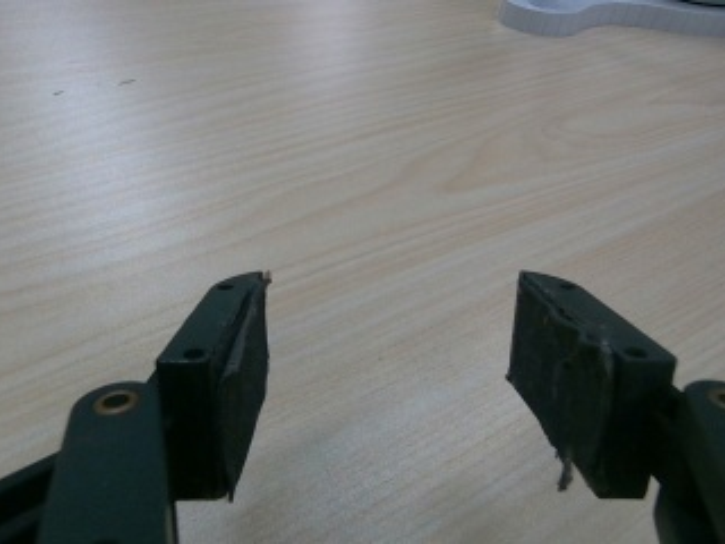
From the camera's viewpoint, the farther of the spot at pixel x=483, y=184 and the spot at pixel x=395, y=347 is the spot at pixel x=483, y=184.
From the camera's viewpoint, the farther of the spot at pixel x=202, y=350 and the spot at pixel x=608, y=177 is the spot at pixel x=608, y=177.
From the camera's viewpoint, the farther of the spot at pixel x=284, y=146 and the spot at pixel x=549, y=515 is the spot at pixel x=284, y=146.
